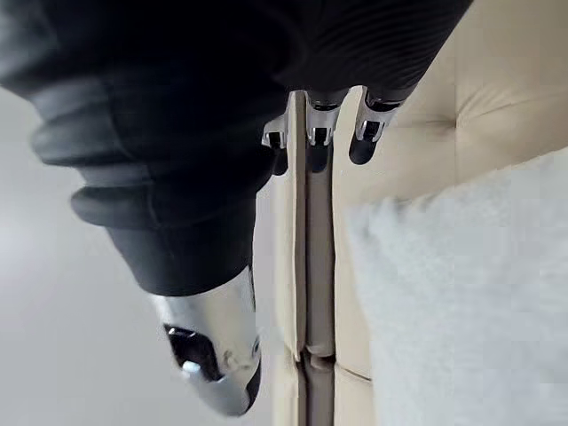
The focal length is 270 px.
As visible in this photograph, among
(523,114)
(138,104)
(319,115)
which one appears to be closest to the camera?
(138,104)

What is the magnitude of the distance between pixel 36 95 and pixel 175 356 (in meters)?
0.062

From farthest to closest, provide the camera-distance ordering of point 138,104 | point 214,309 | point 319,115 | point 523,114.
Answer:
point 523,114, point 319,115, point 214,309, point 138,104

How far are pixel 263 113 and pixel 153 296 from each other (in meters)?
0.048

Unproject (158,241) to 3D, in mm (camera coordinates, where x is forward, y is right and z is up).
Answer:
(53, -24, -4)

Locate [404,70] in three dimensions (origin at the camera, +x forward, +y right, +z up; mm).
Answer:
(73, 35, 42)

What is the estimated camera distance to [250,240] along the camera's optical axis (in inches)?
2.63

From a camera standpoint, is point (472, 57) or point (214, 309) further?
point (472, 57)

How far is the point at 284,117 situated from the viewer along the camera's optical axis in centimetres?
14.4

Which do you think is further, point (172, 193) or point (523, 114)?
point (523, 114)

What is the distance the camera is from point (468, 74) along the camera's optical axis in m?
0.351

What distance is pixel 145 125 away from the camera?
0.043 meters

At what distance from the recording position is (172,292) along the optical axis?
6.0 centimetres

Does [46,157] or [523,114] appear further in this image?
[523,114]

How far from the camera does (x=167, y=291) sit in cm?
6.0

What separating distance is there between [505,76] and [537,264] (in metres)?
0.310

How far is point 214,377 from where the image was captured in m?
0.071

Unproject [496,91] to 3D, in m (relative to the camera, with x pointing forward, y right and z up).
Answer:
(0.332, 0.275, 0.165)

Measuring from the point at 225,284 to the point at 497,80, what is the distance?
440 millimetres

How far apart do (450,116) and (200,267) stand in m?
0.418

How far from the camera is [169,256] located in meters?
0.055

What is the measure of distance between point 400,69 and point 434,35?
0.035 ft

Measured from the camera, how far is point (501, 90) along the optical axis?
1.079ft
